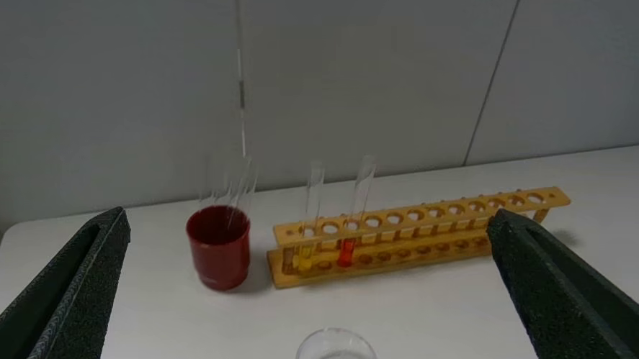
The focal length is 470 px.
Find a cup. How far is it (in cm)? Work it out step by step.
Location: (220, 223)
Edge pixels: (217, 205), (217, 290)
Size in the image = 290 - 205 = 85 px
True size ≈ 11.2 cm
Depth = focal length * true size / size in the image = 470 * 11.2 / 85 = 61.9 cm
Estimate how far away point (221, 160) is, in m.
0.742
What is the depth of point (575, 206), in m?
0.738
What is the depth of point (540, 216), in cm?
65.4
